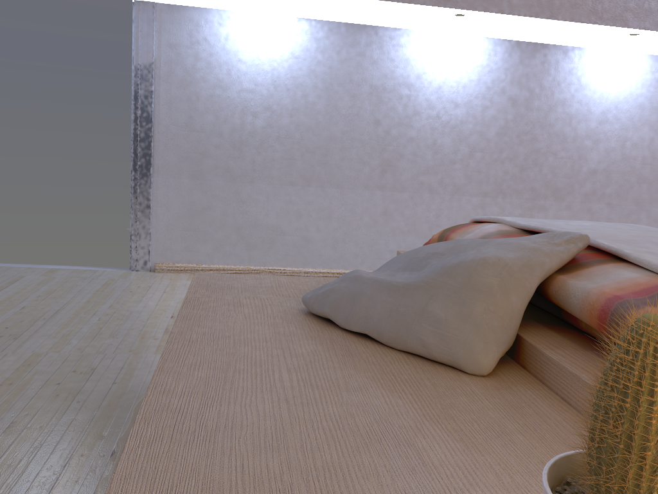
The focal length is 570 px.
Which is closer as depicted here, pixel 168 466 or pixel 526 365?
pixel 168 466

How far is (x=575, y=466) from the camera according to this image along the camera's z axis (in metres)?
0.47

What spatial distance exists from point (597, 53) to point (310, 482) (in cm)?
312

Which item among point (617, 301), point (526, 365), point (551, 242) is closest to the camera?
point (617, 301)

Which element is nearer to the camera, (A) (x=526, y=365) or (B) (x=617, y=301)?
(B) (x=617, y=301)

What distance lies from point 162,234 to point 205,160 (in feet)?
1.43

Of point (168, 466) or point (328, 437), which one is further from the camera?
point (328, 437)

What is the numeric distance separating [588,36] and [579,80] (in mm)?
225

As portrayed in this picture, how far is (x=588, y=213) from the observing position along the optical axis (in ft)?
10.5

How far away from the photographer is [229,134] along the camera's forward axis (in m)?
2.86

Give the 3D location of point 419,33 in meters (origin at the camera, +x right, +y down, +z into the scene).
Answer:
(0.46, -1.09, 2.91)

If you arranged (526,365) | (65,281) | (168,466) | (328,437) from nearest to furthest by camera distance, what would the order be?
(168,466), (328,437), (526,365), (65,281)

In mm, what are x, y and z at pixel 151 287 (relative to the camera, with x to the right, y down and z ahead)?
(-816, 184, 2618)

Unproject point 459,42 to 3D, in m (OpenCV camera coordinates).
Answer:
(0.67, -1.06, 2.95)

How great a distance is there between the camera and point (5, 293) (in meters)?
2.35

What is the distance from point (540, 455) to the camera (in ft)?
2.37

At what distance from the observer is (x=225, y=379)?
0.89 meters

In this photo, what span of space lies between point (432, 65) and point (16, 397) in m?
2.40

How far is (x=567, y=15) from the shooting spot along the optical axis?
109 inches

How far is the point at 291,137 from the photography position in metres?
2.91

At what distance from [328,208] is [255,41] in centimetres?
90

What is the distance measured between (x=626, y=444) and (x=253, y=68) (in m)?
2.72

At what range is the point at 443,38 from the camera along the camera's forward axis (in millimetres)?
2933
